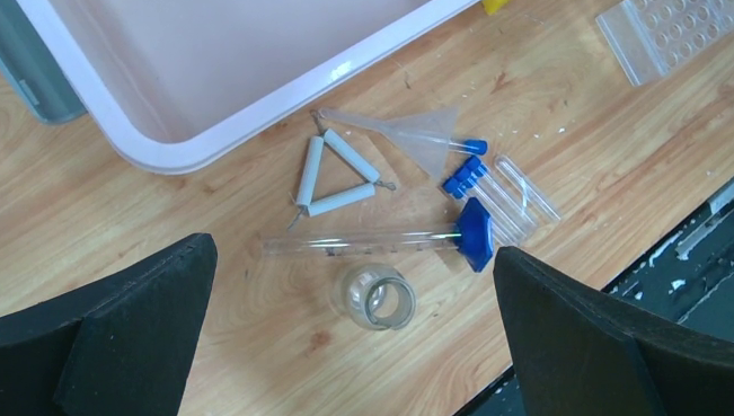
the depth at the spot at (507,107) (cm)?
42.3 centimetres

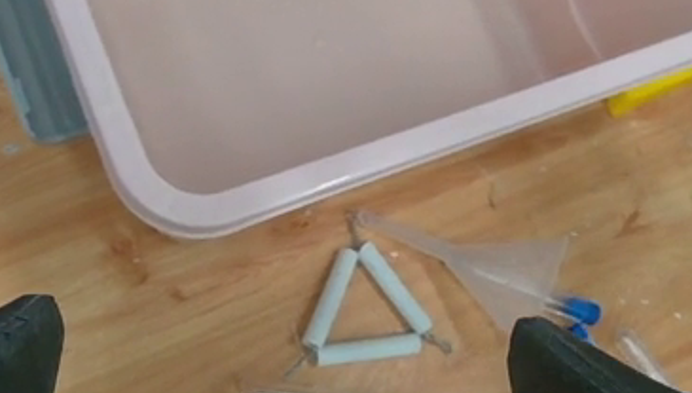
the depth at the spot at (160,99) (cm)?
42.5 centimetres

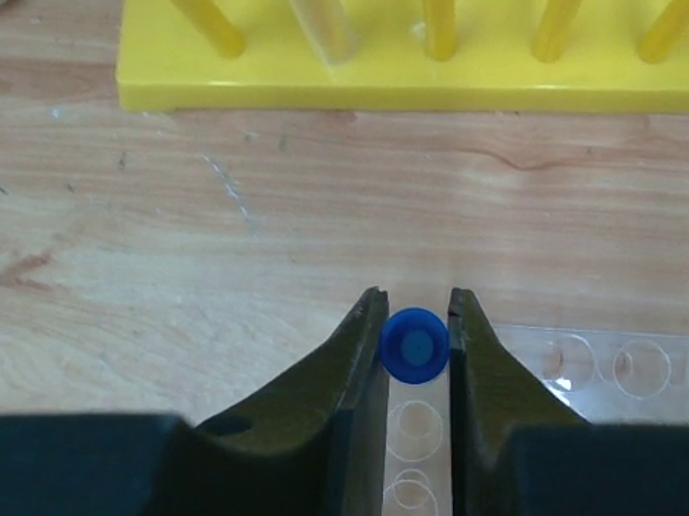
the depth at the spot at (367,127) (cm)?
20.7 centimetres

